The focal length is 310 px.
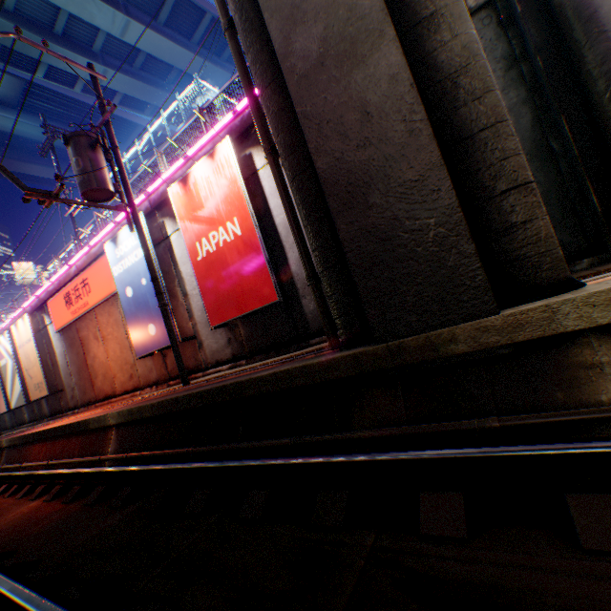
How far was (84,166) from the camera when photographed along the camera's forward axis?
7855 mm

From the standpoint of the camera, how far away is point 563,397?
3.02m

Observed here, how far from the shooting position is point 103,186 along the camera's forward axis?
7.96 m

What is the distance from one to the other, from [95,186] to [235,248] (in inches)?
153

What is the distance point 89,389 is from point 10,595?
14.4 meters

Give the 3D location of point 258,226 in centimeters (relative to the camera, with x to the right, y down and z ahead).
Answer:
(-118, -196, 760)

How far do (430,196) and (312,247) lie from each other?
200 cm

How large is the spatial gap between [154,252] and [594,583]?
10.9m

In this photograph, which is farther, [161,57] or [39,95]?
[39,95]

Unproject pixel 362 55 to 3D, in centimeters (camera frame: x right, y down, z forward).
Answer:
(72, -316, 387)

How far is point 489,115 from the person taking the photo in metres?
3.61

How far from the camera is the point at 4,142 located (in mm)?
35781

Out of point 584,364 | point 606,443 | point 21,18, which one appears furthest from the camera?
point 21,18

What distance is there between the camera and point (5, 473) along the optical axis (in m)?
9.52

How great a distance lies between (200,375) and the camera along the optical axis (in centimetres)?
1015

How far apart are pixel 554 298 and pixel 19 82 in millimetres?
45991

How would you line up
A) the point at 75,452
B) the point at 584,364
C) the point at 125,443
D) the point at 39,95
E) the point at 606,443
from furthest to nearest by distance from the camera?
the point at 39,95
the point at 75,452
the point at 125,443
the point at 584,364
the point at 606,443

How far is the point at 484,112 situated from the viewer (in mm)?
3627

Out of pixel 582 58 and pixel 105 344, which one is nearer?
pixel 582 58

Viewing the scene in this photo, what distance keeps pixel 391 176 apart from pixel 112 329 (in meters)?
13.3

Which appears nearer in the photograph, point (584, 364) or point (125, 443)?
point (584, 364)

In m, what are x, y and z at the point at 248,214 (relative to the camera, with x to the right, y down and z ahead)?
(-1.43, -2.29, 7.68)

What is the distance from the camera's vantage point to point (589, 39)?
4184mm
